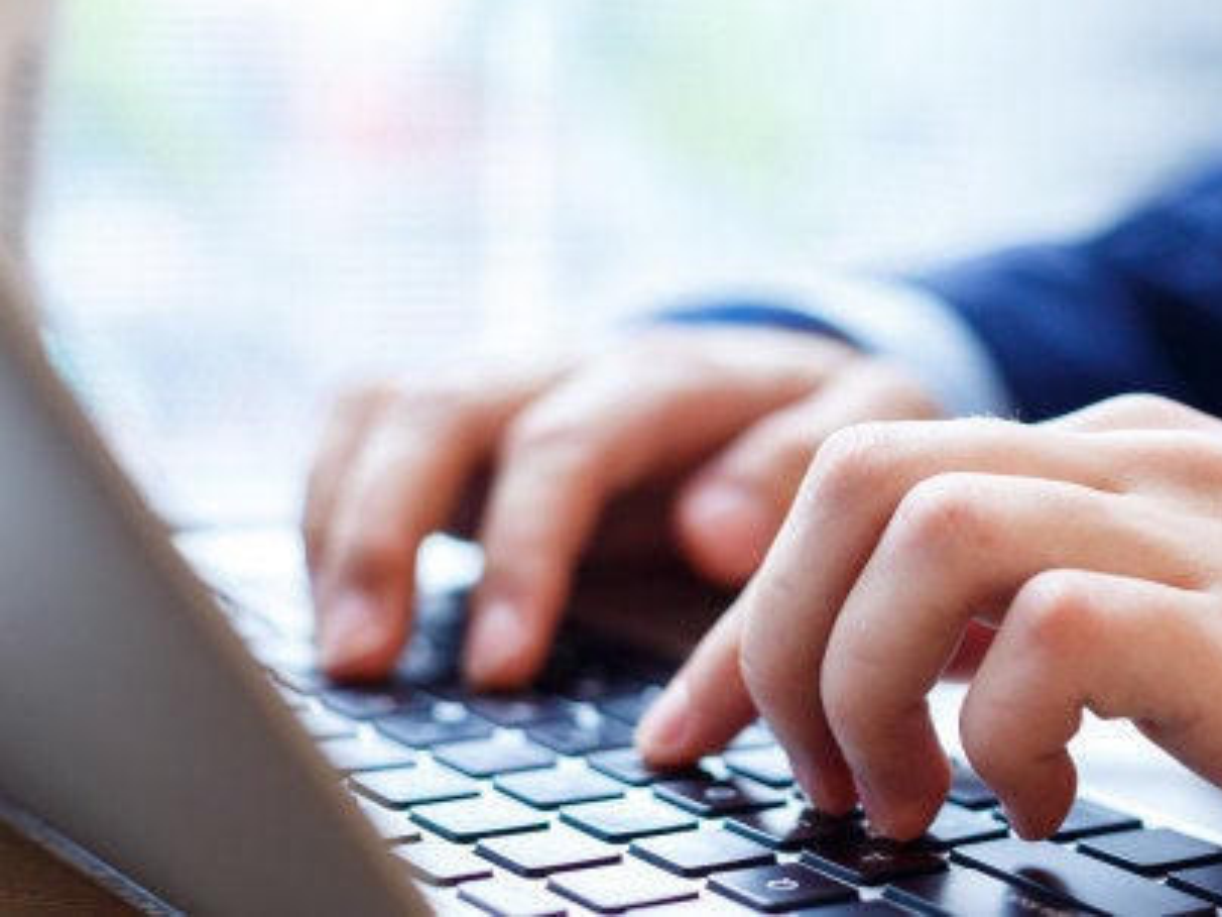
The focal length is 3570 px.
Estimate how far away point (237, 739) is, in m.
0.378
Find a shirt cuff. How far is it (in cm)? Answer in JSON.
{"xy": [869, 328], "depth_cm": 75.1}
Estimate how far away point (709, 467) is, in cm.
69.5
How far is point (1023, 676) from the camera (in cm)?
47.7
